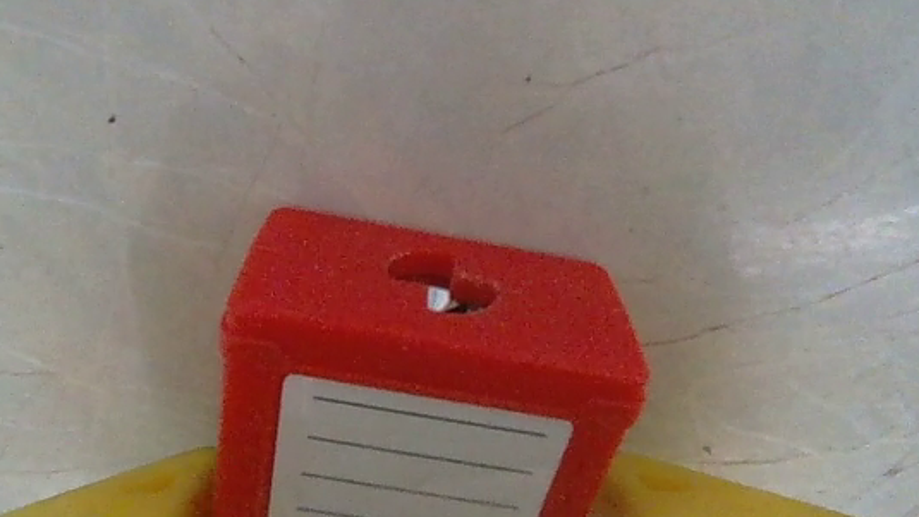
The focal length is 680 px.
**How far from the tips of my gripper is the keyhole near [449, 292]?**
It measures 3.6cm.

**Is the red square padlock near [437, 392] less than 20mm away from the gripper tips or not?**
no

